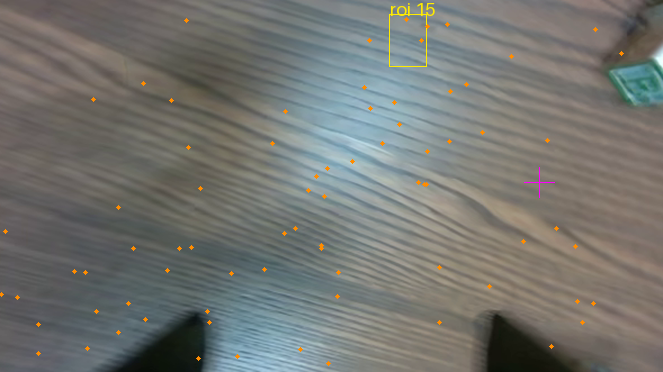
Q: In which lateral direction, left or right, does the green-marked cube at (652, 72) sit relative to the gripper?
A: right
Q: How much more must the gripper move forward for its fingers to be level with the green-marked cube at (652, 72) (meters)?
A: about 0.125 m
